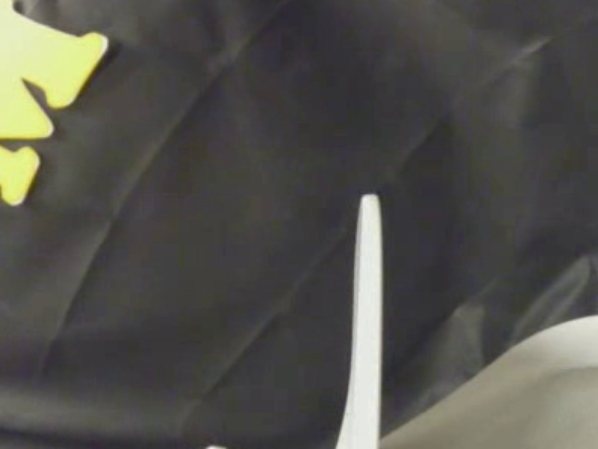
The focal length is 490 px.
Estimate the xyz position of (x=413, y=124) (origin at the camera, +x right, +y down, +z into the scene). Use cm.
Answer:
(20.7, -22.7, 89.7)

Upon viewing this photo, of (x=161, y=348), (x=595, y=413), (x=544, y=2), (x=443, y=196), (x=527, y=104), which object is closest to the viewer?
(x=595, y=413)

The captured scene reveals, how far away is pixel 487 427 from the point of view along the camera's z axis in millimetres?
446

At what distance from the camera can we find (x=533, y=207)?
3.093ft

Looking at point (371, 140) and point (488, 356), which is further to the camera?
point (488, 356)

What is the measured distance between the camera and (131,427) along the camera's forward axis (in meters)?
1.18

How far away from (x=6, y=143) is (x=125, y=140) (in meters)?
0.27

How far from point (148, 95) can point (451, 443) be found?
824 millimetres

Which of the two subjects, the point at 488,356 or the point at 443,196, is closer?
the point at 443,196

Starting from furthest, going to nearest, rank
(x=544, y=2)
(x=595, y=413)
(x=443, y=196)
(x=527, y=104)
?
1. (x=443, y=196)
2. (x=527, y=104)
3. (x=544, y=2)
4. (x=595, y=413)

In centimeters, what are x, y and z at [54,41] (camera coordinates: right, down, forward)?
(-47.4, -43.1, 77.2)

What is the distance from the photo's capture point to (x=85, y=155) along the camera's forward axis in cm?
89.6

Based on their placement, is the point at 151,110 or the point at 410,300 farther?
the point at 410,300

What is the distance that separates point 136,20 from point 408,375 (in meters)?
1.12

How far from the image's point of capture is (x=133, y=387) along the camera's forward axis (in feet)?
3.72

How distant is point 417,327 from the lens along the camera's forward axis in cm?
107.7

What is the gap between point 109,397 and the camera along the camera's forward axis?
1.14 meters

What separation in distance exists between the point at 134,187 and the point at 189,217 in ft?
0.44

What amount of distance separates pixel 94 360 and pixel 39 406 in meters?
0.29

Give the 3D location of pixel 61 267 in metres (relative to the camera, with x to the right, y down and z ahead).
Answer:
(-0.537, 0.076, 0.996)

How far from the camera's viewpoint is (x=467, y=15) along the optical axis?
76.7cm

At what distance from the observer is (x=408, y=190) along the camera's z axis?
0.95 metres

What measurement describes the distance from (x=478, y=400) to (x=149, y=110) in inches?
30.88
